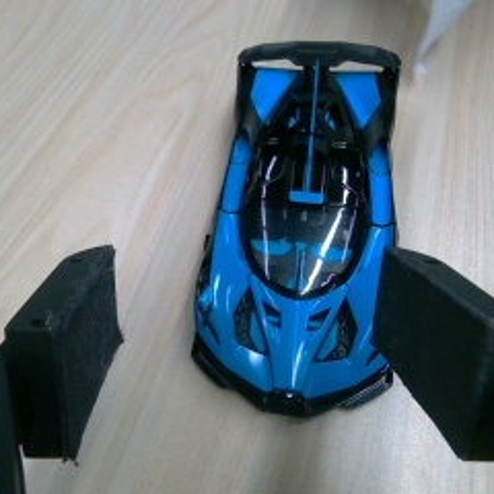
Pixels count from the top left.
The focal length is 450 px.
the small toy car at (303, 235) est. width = 6.3 cm.
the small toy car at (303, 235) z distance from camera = 15.2 cm.
